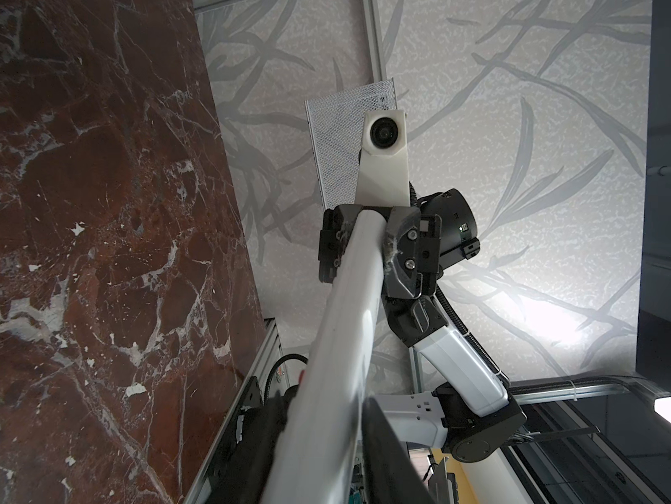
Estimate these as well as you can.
In this image, the depth of the surface at (x=347, y=86) is roughly 0.66m.
Out of the surface at (x=279, y=334) and the surface at (x=66, y=77), the one further from the camera is the surface at (x=279, y=334).
Of the surface at (x=192, y=164) and the surface at (x=280, y=400), the more distant from the viewpoint is the surface at (x=192, y=164).
Straight-line distance, the surface at (x=192, y=164) to the surface at (x=133, y=143): 0.13m.
Taking the surface at (x=133, y=143) as the reference, the surface at (x=233, y=21) is farther away by 0.30m.
The vector from the surface at (x=233, y=21) to the surface at (x=280, y=400) has a length of 0.79m.
